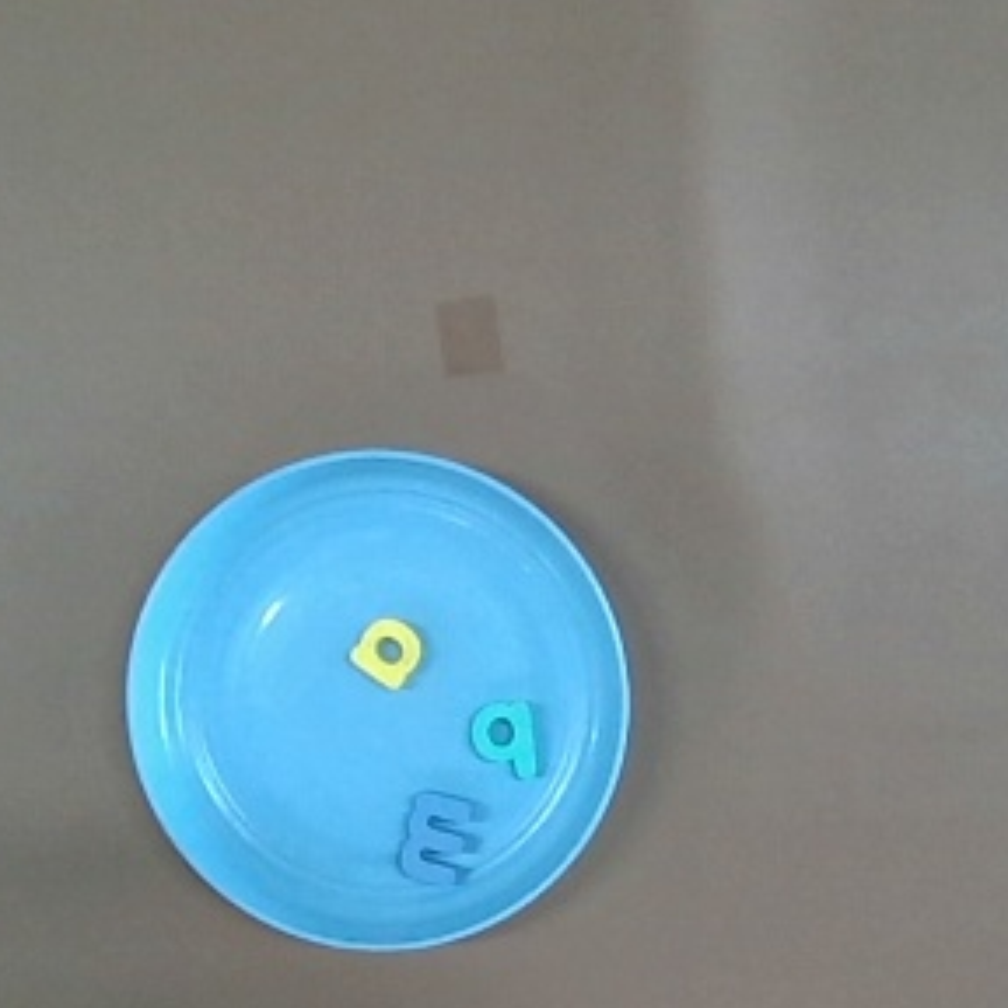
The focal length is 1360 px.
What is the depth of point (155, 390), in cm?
54.7
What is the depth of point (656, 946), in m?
0.569
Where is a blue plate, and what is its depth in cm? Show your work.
Pixel: (376, 694)
Edge pixels: (201, 523), (555, 877)
Apparent size = sqrt((555 - 201)^2 + (877 - 523)^2) = 501 px
Real size: about 19.6 cm
Depth = focal length * real size / apparent size = 1360 * 19.6 / 501 = 53.2 cm
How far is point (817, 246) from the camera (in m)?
0.541
